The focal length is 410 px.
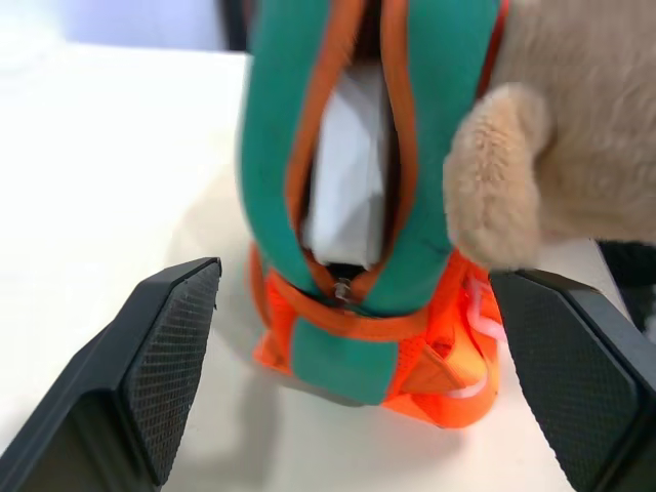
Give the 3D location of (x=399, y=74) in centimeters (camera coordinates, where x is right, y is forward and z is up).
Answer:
(1.8, 10.0, 4.3)

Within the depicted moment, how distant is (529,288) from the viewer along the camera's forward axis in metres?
0.083

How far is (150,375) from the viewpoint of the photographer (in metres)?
0.064

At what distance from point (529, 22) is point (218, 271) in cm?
10.0

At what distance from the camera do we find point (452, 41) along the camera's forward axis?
94 millimetres

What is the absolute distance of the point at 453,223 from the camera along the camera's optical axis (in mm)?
89

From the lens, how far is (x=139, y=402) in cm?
6.1

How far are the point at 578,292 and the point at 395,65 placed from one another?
0.218ft

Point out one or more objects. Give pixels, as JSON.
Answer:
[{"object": "white box", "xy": [349, 170]}]

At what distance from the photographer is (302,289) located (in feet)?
0.475

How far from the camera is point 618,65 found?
0.092 metres

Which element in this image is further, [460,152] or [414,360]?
[414,360]

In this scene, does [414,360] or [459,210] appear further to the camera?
[414,360]

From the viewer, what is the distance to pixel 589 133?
9.7cm

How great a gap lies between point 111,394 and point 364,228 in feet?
0.259

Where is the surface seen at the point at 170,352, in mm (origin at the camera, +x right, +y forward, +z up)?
(-28, 71, -19)

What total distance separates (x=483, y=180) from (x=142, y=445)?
0.079 meters

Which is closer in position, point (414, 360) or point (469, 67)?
point (469, 67)
